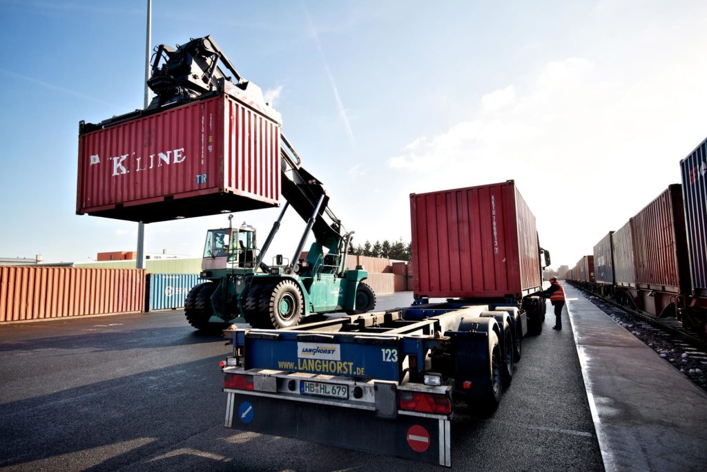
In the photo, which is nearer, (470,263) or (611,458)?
(611,458)

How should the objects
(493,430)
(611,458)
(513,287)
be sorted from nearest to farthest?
(611,458) < (493,430) < (513,287)

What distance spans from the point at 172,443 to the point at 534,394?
4353 mm

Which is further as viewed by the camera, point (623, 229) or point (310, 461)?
point (623, 229)

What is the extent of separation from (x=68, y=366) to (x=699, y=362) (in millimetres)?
11604

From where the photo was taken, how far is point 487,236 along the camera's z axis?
27.2 feet

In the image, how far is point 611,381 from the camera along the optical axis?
17.6 ft

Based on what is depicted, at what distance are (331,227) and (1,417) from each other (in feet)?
30.8

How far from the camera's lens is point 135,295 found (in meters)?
20.7

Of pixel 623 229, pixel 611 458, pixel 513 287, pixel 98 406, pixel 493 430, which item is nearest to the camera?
pixel 611 458

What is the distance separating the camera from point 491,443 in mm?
3580

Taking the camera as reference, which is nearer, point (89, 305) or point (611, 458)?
point (611, 458)

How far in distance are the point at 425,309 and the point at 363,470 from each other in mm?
3516

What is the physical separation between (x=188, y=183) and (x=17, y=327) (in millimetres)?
10951

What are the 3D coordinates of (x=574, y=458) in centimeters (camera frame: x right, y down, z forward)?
(189, 190, 325)

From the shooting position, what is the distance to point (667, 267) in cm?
1027

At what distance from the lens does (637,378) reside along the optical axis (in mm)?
5520

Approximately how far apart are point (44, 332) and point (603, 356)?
616 inches

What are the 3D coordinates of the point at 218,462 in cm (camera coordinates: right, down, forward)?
(-116, 195, 328)

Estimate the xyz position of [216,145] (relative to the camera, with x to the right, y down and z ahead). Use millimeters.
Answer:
(-3026, -1997, 8391)

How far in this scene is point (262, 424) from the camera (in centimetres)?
336

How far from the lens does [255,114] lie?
941 cm

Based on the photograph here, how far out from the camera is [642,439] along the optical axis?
350 cm
